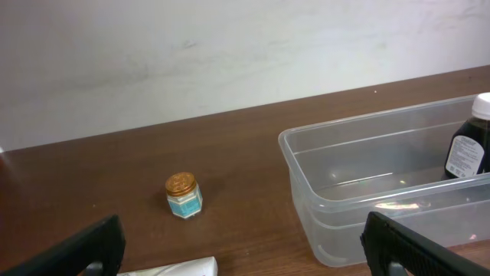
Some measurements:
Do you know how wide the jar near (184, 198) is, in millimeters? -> 41 millimeters.
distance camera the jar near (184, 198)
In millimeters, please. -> 315 millimeters.
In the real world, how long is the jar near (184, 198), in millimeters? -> 59 millimeters.
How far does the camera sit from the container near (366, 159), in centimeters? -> 33.3 centimeters.
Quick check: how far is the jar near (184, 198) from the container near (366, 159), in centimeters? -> 24.5 centimeters.
